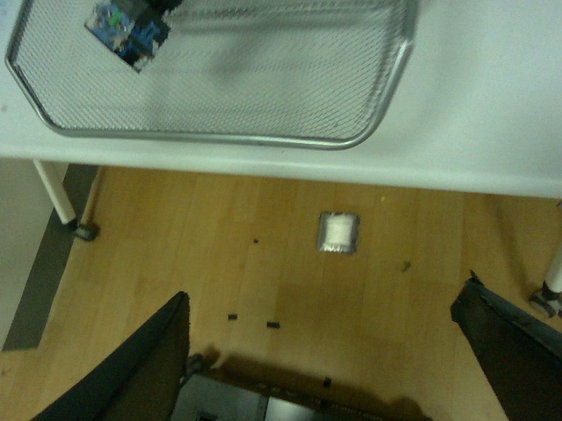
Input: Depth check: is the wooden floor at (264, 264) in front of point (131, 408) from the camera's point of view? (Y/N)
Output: N
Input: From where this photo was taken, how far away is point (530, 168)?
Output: 24.7cm
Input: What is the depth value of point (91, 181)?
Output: 116.8cm
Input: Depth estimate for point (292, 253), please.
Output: 102.9cm
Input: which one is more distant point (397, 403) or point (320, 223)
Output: point (320, 223)
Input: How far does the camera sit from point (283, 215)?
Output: 106.5cm
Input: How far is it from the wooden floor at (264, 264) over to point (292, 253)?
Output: 9.0cm
